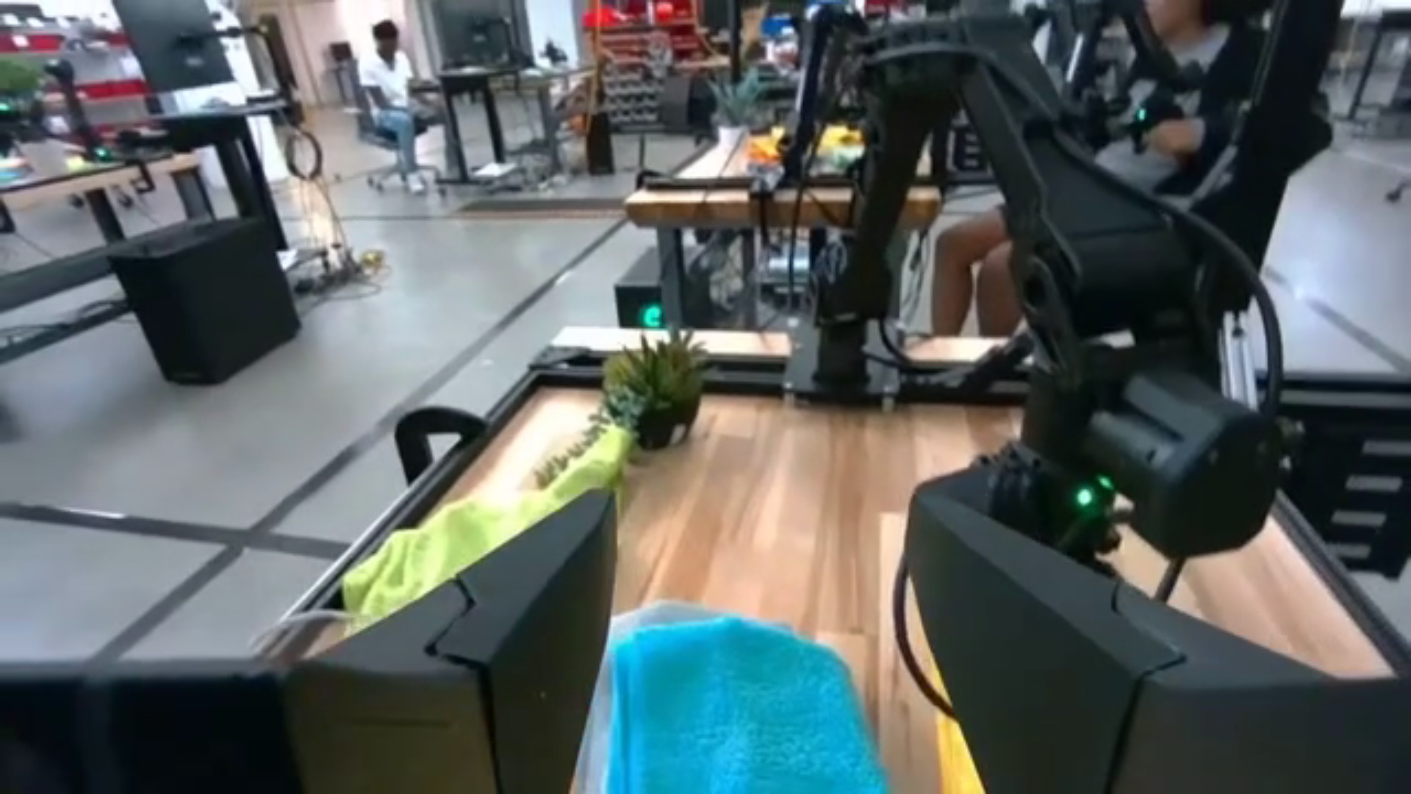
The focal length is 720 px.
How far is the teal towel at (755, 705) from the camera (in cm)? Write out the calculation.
True size ~ 13.7 cm
Edge pixels: (614, 705), (858, 705)
Size in pixels = 858 - 614 = 244 px
Depth = focal length * true size / size in pixels = 720 * 13.7 / 244 = 40.4 cm
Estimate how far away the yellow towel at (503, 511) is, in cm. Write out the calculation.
True size ~ 27.4 cm
Edge pixels: (345, 599), (632, 440)
Size in pixels = sqrt((632 - 345)**2 + (599 - 440)**2) = 328 px
Depth = focal length * true size / size in pixels = 720 * 27.4 / 328 = 60.1 cm
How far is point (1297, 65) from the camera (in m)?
0.58
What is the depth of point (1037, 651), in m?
0.07
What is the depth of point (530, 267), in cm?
425.8
